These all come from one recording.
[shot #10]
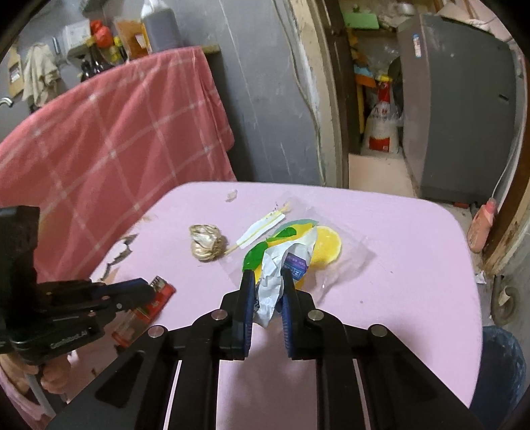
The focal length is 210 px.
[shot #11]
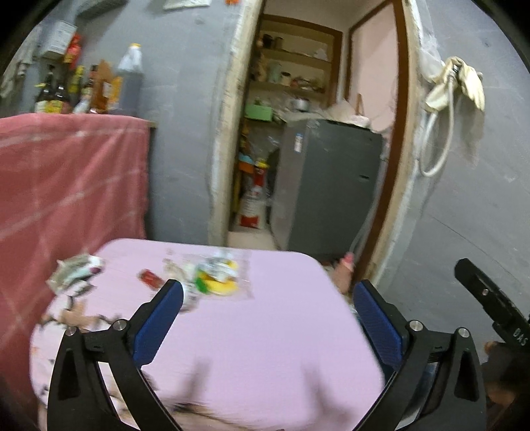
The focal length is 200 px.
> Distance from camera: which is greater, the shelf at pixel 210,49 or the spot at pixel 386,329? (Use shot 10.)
The shelf at pixel 210,49, I'd say.
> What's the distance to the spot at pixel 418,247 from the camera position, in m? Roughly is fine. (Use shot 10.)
The spot at pixel 418,247 sits about 0.15 m away.
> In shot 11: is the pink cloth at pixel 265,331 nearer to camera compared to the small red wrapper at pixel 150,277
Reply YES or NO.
YES.
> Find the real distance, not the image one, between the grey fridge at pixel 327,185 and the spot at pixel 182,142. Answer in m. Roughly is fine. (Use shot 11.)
Best guess: 0.76 m.
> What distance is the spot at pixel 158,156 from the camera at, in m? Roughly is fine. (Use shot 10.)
Somewhere near 0.33 m.
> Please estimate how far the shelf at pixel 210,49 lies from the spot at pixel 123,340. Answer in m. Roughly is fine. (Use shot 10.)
Looks like 0.59 m.
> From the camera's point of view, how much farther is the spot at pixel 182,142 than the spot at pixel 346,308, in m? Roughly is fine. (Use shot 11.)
Depth difference is 0.28 m.
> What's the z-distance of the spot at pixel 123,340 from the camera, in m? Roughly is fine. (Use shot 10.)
Close to 0.14 m.
